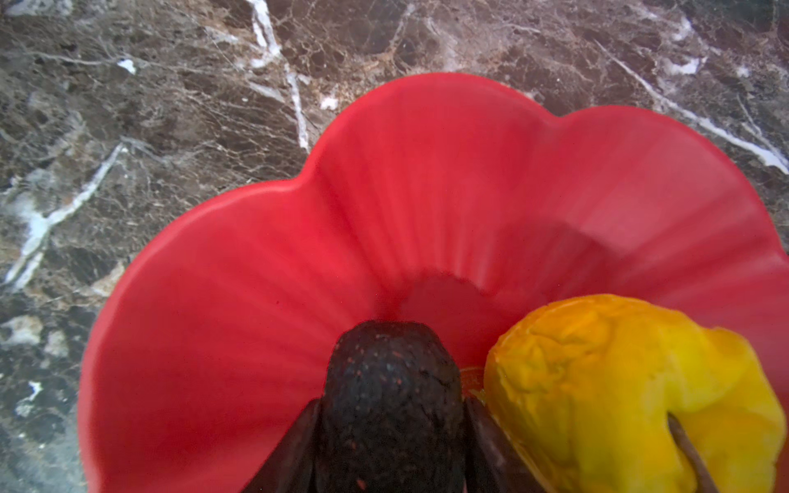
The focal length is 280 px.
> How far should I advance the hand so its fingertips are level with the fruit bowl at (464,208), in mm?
47 millimetres.
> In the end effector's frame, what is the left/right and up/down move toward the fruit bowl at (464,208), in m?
Right 0.031 metres / up 0.050 metres.
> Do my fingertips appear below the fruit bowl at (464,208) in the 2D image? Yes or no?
Yes.
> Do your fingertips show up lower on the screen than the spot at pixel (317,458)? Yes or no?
No.
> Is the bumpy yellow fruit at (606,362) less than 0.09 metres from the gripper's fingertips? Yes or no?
Yes.
